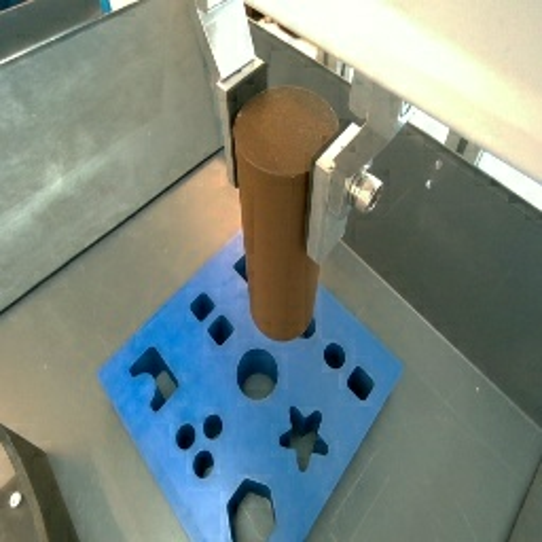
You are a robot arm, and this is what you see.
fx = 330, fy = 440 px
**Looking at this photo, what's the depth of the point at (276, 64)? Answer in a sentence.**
The depth of the point at (276, 64) is 17.9 inches.

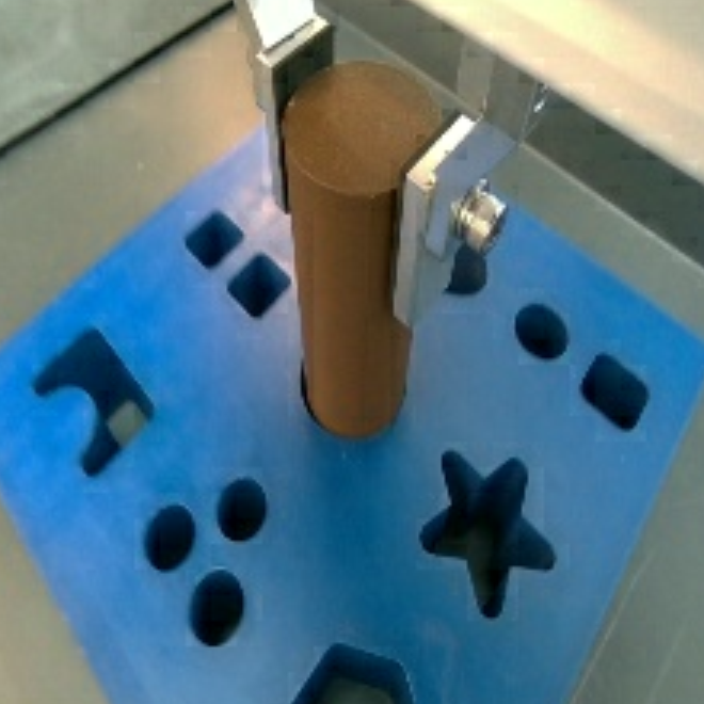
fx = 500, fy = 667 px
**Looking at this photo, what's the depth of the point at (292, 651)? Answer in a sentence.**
The depth of the point at (292, 651) is 6.3 inches.

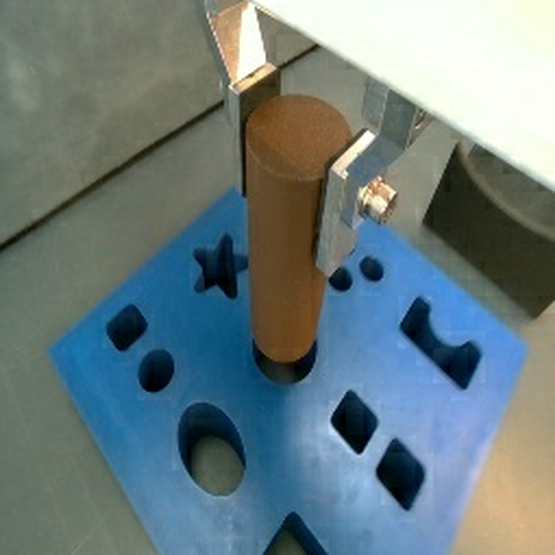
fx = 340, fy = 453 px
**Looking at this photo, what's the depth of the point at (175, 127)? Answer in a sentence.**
The depth of the point at (175, 127) is 15.4 inches.

